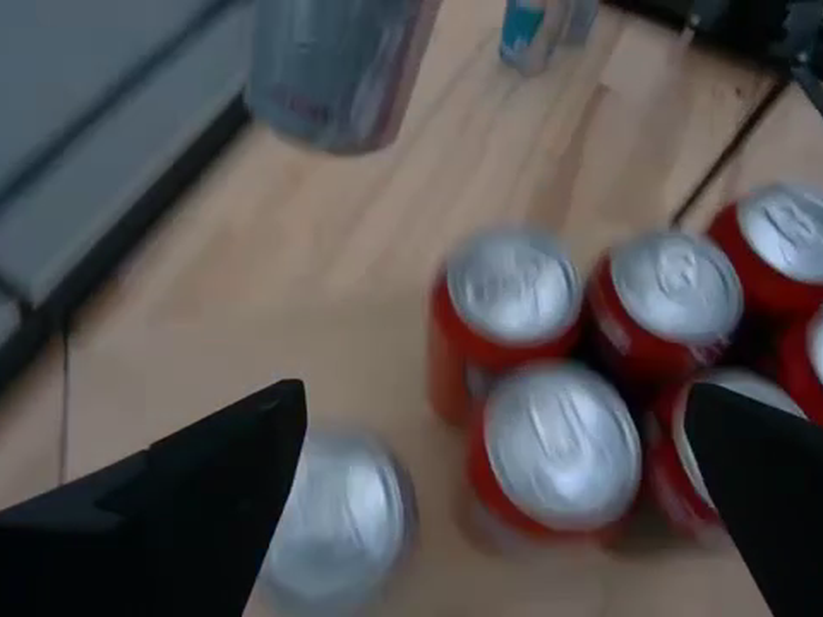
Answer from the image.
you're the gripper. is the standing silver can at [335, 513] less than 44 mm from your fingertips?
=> No.
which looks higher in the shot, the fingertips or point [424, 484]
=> The fingertips.
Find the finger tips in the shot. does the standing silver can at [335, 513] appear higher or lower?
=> Lower.
